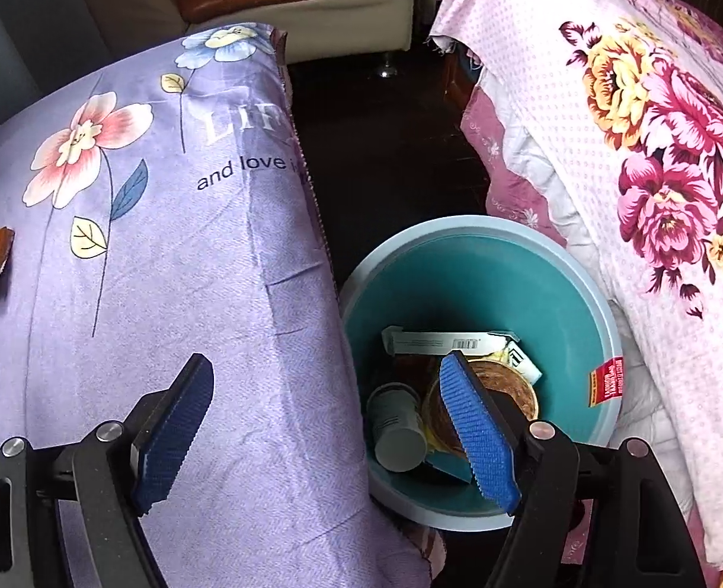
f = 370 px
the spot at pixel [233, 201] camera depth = 22 cm
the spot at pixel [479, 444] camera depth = 9 cm
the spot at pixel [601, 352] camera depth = 25 cm
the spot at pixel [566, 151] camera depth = 38 cm
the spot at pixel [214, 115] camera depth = 26 cm
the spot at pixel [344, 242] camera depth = 84 cm
